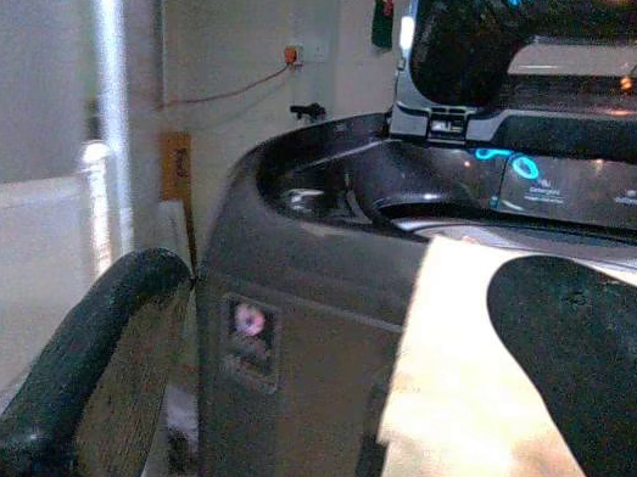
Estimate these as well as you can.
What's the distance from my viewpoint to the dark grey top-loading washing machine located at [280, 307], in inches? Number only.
12.8
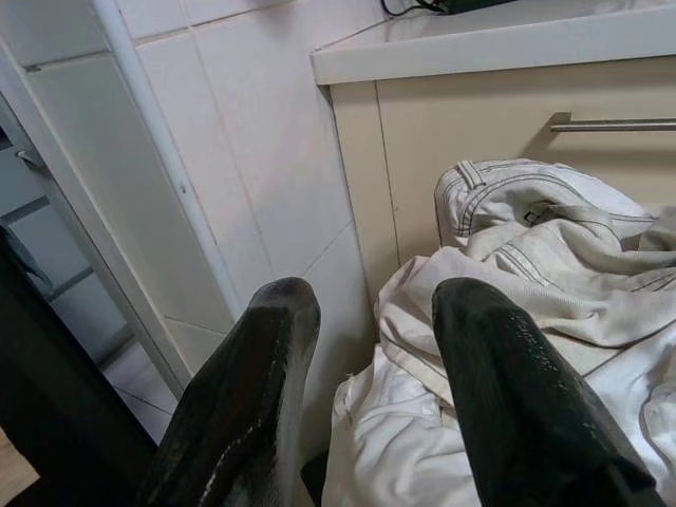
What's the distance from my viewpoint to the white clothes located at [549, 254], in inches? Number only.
11.8
